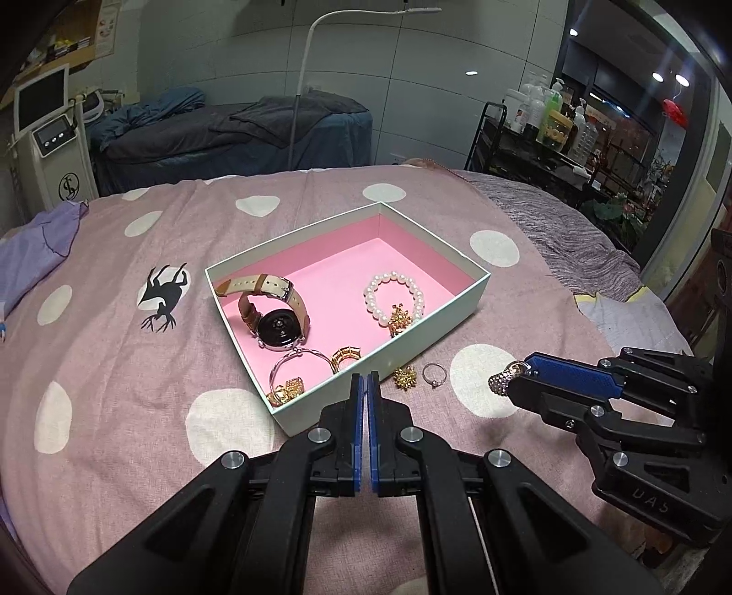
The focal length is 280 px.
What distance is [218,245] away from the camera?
0.978 ft

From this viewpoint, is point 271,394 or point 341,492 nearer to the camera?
point 341,492

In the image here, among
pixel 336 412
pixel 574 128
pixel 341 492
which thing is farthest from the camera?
pixel 574 128

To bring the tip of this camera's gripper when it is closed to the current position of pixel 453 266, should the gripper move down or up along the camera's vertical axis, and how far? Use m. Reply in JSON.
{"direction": "up", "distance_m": 0.074}

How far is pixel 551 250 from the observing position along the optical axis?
360 mm

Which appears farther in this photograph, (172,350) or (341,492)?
(172,350)

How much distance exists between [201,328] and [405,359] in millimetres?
177

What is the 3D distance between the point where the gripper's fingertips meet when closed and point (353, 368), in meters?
0.030

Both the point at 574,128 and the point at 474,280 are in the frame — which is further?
the point at 574,128

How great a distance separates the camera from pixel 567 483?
0.451ft

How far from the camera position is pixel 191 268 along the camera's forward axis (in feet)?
0.888

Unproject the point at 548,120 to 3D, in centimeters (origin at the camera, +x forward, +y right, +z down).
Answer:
(56.0, 54.1, -55.8)

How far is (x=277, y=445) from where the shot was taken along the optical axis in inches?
6.50

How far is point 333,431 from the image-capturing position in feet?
0.277

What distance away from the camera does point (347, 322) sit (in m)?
0.243

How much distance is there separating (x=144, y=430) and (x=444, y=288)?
297 millimetres

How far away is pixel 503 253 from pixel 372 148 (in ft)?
4.046

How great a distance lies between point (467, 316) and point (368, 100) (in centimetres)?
134.2

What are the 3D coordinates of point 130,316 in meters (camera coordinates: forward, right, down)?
(0.209, -0.238, 0.008)

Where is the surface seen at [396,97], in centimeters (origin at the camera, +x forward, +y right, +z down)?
(106.1, 14.5, -101.0)

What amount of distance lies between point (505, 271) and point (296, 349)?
0.245 metres

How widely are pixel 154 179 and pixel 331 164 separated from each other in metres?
0.820

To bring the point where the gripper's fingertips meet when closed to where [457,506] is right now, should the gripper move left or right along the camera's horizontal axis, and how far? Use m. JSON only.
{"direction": "right", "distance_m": 0.021}

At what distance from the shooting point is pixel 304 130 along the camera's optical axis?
28.62 inches

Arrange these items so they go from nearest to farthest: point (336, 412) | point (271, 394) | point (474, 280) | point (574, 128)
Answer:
point (336, 412)
point (271, 394)
point (474, 280)
point (574, 128)

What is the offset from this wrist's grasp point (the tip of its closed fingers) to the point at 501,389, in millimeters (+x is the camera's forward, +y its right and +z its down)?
(1, 72, 8)

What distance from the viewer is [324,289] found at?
0.877 ft
